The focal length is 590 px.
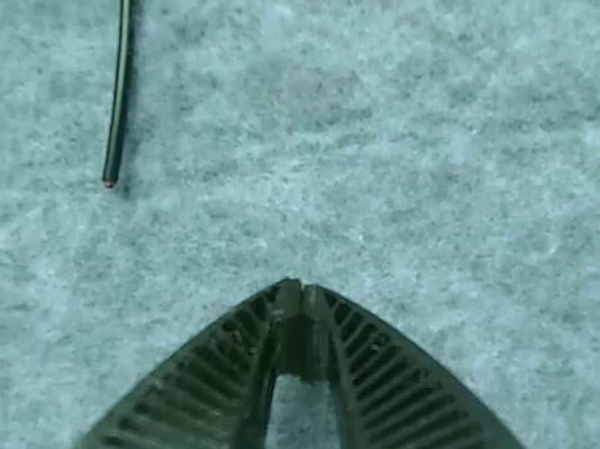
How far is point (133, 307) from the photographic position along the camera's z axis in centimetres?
13.5

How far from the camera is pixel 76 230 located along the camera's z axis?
0.454ft

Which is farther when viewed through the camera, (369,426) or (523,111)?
(523,111)

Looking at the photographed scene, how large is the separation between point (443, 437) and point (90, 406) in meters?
0.084

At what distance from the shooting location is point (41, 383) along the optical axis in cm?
13.7

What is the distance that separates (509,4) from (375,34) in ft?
0.101

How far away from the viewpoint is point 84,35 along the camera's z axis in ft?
0.464

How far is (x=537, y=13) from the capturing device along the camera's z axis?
126mm

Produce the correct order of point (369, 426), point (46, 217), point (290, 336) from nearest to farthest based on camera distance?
point (369, 426) < point (290, 336) < point (46, 217)

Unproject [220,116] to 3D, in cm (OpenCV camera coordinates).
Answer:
(-1.8, -2.5, 13.5)

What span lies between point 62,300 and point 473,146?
0.319 feet

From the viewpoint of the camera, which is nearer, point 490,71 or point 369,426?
point 369,426

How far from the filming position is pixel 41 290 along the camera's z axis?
0.454 feet

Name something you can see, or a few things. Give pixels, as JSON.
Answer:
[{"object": "black cable", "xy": [124, 33]}]

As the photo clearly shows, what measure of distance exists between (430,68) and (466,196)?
0.098 feet

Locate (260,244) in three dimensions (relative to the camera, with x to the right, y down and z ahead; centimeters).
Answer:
(-0.9, 0.4, 13.2)

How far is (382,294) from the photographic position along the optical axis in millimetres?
127

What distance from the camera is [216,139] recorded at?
0.135 metres
